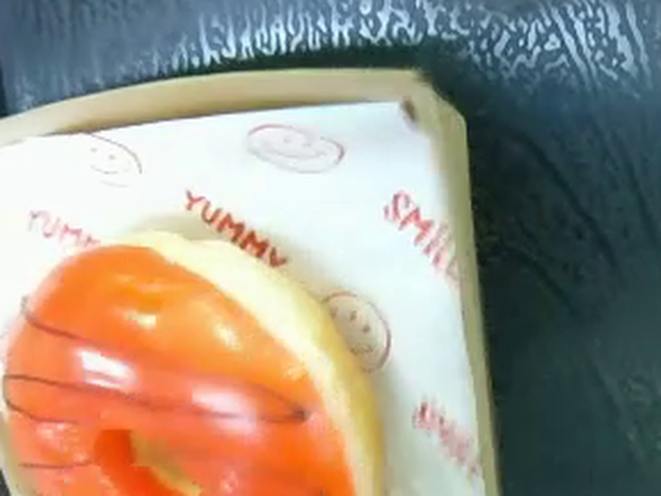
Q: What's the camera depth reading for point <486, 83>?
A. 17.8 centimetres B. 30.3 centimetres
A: A.
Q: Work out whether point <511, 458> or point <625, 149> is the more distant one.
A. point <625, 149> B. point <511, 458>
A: B.
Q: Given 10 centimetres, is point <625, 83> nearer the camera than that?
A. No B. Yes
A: A.
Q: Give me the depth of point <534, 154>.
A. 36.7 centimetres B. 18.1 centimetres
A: B.
